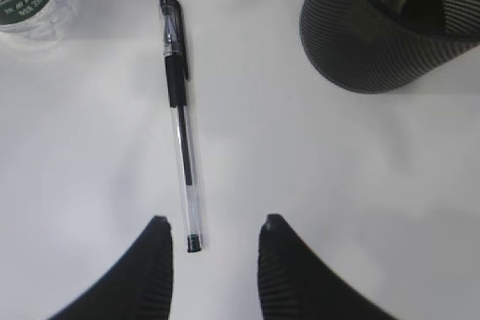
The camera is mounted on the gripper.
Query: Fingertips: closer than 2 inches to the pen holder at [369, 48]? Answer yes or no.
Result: no
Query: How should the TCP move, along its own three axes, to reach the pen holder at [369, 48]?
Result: right: 2.6 inches, then up: 1.5 inches, then forward: 2.7 inches
